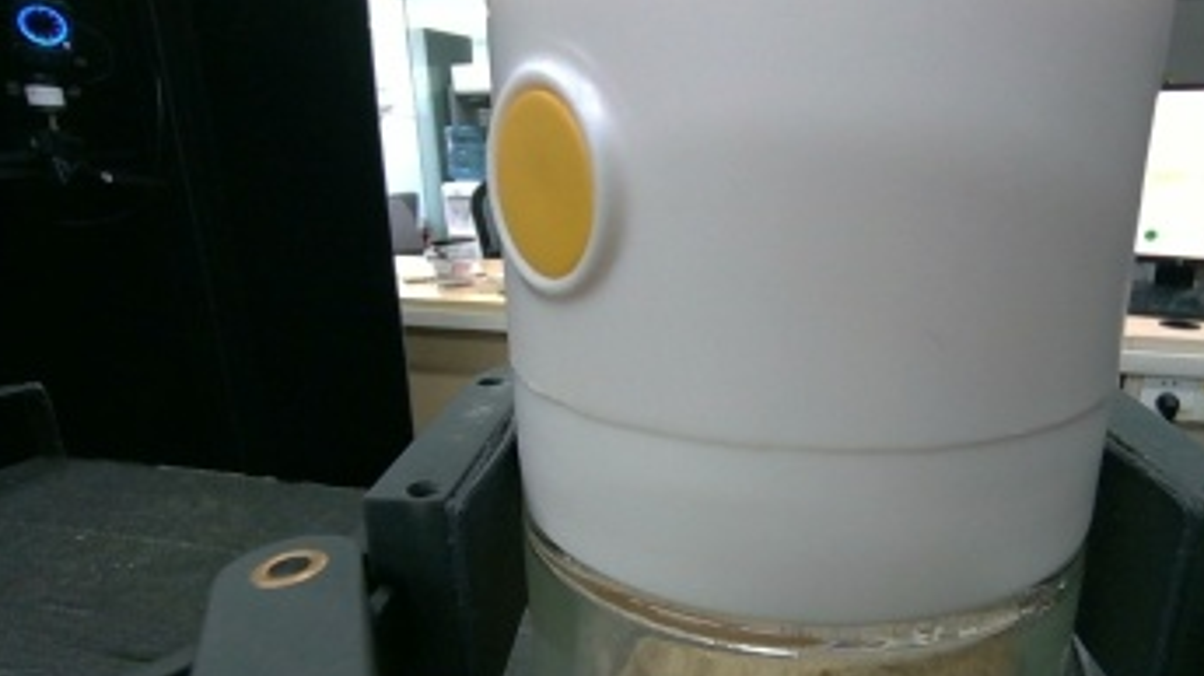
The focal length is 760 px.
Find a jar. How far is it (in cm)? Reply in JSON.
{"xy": [827, 288], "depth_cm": 5.5}
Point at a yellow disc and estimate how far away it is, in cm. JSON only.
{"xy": [544, 183], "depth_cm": 6.0}
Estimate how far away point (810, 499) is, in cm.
6.0
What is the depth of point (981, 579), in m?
0.066
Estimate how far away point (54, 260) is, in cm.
117.9
